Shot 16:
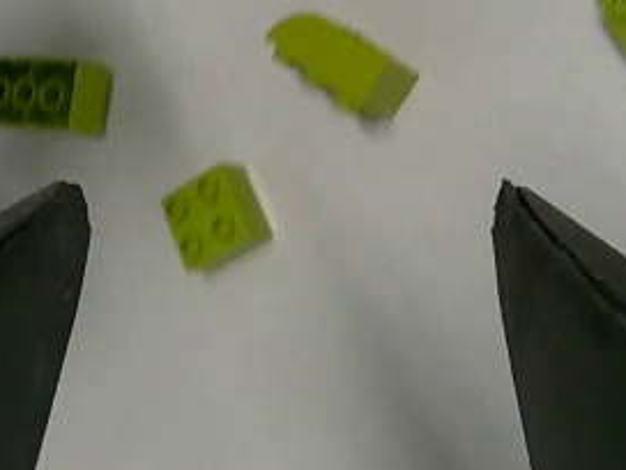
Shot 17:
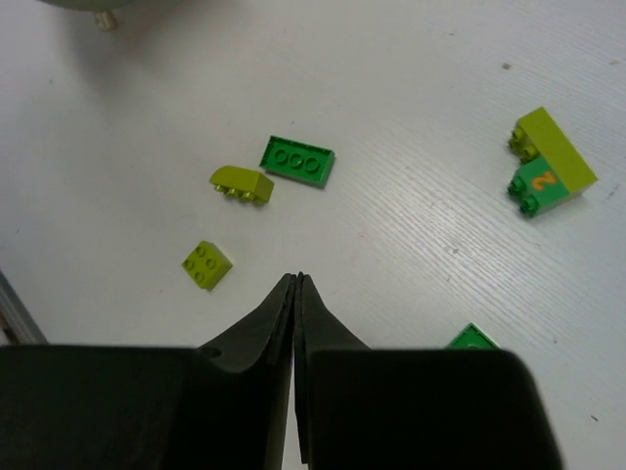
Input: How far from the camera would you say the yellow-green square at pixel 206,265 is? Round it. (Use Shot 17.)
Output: 34 cm
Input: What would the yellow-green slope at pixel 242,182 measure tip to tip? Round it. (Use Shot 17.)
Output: 5 cm
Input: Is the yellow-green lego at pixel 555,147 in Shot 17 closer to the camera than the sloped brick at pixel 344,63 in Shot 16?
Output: Yes
